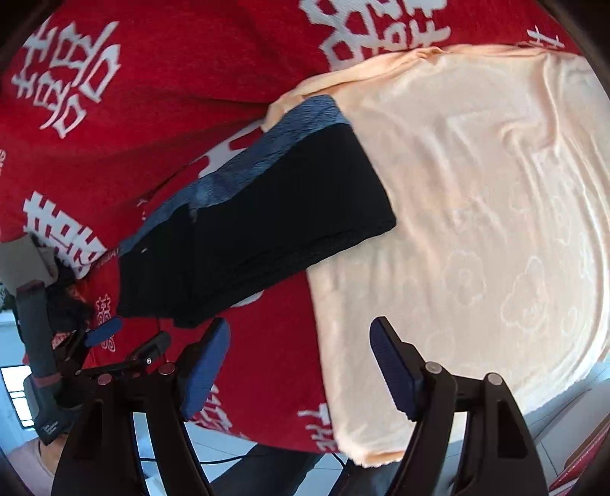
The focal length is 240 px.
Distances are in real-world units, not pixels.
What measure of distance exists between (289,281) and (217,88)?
25.2 centimetres

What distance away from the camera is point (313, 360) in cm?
23.0

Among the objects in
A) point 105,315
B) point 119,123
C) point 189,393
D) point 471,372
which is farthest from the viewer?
point 105,315

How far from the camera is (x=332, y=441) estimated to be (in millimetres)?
223

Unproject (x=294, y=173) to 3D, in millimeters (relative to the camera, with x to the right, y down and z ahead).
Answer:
(-5, -81, 211)

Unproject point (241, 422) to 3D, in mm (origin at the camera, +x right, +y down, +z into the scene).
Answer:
(-89, 250, 288)

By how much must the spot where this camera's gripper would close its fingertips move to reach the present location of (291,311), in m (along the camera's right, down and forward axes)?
(-0.011, 0.020, 0.117)

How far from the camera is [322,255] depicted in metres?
0.219

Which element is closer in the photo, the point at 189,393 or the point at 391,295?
the point at 189,393

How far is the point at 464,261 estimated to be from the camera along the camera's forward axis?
17.6 cm

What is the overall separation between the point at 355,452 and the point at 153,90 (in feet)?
1.684

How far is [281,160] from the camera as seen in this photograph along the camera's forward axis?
220mm

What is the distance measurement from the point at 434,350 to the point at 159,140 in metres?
0.425

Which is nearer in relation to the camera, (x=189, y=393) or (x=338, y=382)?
(x=189, y=393)

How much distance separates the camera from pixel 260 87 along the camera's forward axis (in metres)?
0.236

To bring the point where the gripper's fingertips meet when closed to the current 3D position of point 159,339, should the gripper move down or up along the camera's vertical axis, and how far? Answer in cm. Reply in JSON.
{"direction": "down", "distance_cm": 3.3}

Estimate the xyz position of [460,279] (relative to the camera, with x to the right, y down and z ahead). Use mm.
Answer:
(145, 18, 176)

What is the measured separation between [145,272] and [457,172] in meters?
0.511

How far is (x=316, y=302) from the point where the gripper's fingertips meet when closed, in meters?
0.103

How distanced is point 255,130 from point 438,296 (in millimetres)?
323

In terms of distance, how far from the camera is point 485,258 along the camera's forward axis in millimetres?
167

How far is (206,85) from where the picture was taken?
210mm

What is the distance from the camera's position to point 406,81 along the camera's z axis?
209 millimetres

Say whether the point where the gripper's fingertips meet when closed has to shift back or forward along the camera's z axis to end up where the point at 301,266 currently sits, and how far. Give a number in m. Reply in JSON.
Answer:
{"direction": "forward", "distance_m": 0.101}

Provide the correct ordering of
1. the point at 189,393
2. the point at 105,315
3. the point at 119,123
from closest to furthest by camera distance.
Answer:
1. the point at 189,393
2. the point at 119,123
3. the point at 105,315

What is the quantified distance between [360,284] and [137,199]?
469 mm
